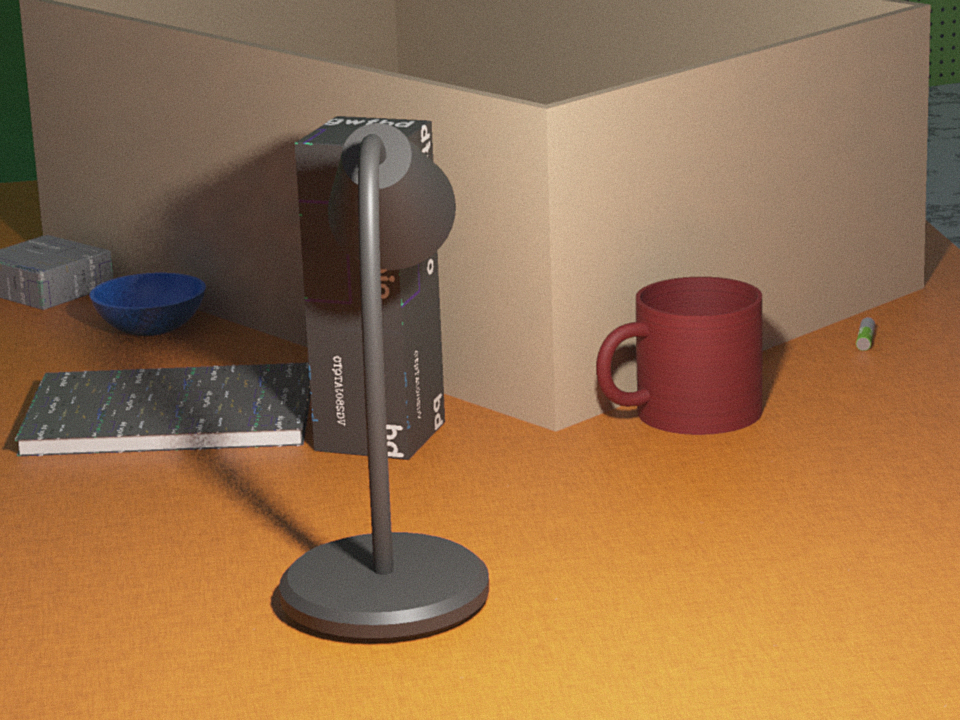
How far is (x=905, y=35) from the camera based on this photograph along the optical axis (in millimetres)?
1823

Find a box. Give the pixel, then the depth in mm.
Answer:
[51,271], 1937 mm

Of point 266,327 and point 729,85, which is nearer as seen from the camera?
point 729,85

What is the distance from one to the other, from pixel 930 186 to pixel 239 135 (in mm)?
3566

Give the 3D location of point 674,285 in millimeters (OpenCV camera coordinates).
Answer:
(132, -51, 1686)

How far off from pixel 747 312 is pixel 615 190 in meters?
0.12

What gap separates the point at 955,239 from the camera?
15.912 ft

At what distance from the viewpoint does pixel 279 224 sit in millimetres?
1820

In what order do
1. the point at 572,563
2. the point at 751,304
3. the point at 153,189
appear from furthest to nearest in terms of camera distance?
the point at 153,189 > the point at 751,304 > the point at 572,563

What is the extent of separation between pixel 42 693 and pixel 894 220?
32.18 inches

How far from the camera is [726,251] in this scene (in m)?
1.74

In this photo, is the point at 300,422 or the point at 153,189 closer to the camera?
the point at 300,422

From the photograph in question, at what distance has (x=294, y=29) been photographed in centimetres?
218.9

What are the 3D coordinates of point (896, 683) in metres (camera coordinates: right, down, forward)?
(0.217, 0.169, 1.297)

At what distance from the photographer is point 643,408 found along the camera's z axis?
5.448 feet

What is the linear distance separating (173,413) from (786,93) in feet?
1.58

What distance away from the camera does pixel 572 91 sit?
6.970 feet

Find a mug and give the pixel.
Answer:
(692, 356)

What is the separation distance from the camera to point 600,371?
162.8 centimetres
